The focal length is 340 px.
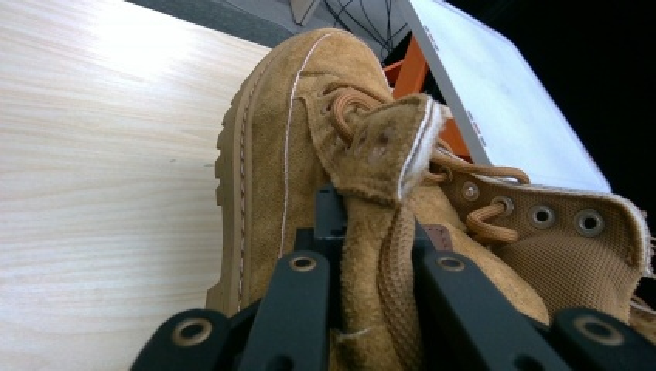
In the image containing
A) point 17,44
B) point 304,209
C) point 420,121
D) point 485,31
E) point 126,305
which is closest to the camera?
point 420,121

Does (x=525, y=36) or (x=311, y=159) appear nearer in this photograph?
(x=311, y=159)

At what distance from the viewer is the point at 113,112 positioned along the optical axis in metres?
0.297

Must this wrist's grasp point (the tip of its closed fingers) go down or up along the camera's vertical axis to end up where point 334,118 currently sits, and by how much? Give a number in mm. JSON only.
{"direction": "up", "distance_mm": 35}

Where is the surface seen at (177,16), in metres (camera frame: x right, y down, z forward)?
(-0.572, -0.647, 1.274)

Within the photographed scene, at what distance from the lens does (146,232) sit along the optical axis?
261 mm

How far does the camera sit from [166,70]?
353mm

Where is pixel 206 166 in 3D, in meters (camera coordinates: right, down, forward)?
(-0.115, -0.018, 0.321)

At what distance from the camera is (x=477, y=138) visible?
10.58 inches

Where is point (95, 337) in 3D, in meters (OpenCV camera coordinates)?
(-0.148, 0.098, 0.213)

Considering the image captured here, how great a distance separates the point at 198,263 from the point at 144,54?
9.11 inches

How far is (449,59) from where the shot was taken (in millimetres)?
325

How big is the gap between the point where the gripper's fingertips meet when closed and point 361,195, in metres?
0.023

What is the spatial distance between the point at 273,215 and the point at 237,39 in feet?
1.231

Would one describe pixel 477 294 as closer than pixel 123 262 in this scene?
Yes

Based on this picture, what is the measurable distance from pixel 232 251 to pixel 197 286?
0.144 meters

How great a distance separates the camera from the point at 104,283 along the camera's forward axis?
0.752 feet

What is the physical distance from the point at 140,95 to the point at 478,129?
12.31 inches

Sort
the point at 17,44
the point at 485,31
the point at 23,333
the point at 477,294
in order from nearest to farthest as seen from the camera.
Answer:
the point at 477,294 → the point at 23,333 → the point at 17,44 → the point at 485,31

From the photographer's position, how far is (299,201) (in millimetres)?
136

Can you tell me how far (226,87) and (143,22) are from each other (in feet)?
0.368

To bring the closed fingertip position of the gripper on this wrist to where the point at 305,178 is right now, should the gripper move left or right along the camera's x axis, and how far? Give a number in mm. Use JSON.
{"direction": "left", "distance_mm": 19}

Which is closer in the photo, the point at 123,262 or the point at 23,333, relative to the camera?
the point at 23,333

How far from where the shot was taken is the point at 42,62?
0.283 metres

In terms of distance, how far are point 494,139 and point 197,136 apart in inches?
10.89

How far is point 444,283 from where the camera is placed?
0.066 meters

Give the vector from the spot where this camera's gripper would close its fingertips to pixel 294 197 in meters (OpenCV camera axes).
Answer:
(-0.024, -0.002, 0.026)
